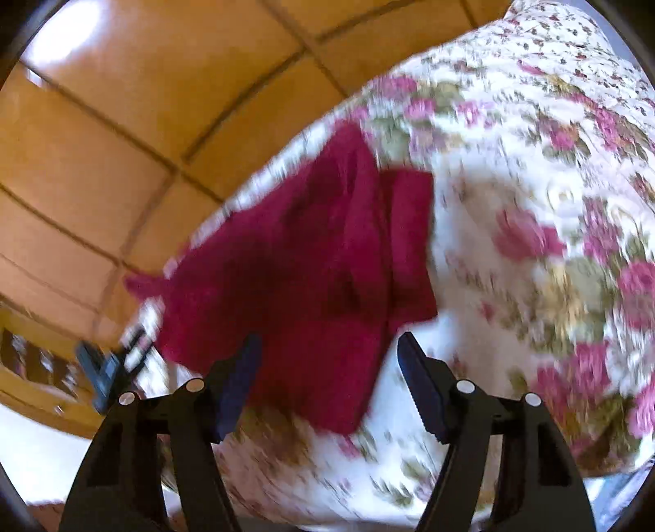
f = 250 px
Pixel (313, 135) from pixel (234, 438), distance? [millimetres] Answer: 467 mm
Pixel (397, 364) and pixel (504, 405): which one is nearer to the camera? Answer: Pixel (504, 405).
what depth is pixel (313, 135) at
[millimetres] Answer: The camera is 394 mm from pixel (313, 135).
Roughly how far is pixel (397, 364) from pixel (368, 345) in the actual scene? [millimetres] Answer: Best guess: 29 mm.
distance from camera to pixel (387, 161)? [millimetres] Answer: Roughly 285 mm from the viewpoint.
